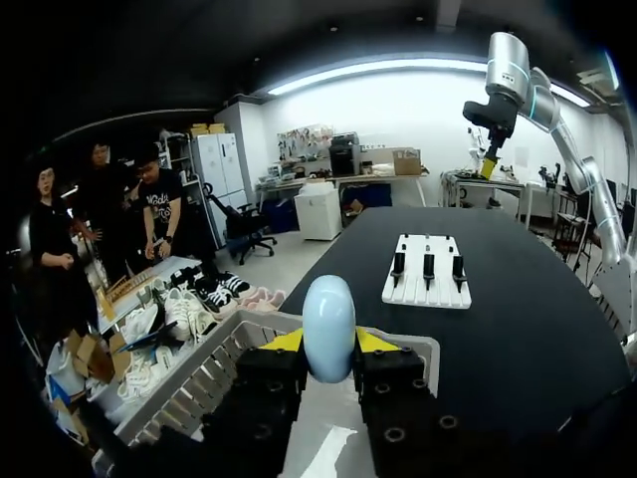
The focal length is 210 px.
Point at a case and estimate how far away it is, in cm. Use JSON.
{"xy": [328, 327], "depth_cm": 7.8}
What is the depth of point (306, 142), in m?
3.349
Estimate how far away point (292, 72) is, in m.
2.467
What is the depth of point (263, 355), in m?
0.072
